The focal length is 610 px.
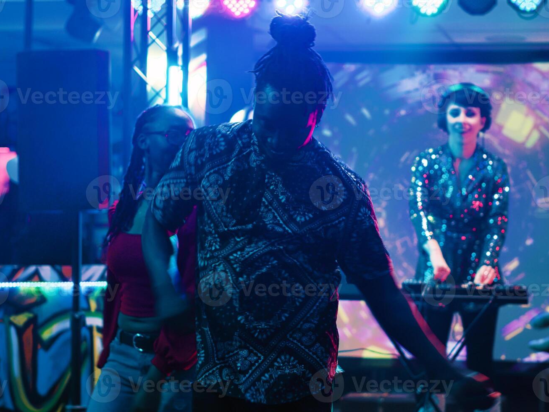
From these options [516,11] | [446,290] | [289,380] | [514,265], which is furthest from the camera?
[514,265]

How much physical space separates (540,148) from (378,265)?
5422mm

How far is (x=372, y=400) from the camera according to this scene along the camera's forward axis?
5.02 m

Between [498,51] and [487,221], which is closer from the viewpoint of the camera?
[487,221]

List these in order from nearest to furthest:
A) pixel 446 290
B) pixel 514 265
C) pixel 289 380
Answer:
1. pixel 289 380
2. pixel 446 290
3. pixel 514 265

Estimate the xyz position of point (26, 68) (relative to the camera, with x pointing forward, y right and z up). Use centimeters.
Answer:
(389, -156, 86)

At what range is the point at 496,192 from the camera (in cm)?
409

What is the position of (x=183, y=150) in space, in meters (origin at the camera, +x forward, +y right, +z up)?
(1.74, -0.26, 0.16)

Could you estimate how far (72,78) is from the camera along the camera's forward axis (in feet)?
12.5

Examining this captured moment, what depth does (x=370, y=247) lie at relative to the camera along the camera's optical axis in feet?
5.46

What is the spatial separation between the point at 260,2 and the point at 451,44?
2.15 meters

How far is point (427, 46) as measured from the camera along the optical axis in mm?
6701

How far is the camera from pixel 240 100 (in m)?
5.08

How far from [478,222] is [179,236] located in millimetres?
2526

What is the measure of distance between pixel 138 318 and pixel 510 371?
4.73 m

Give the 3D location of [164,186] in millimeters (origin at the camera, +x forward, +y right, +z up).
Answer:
(1729, -310, 55)

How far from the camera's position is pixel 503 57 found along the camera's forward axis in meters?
6.56

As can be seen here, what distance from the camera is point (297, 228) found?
5.21ft

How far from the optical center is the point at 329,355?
63.4 inches

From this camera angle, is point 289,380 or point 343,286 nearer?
point 289,380

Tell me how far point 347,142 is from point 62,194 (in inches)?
140

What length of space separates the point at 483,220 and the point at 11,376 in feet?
11.8

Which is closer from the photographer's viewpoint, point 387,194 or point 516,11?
point 516,11
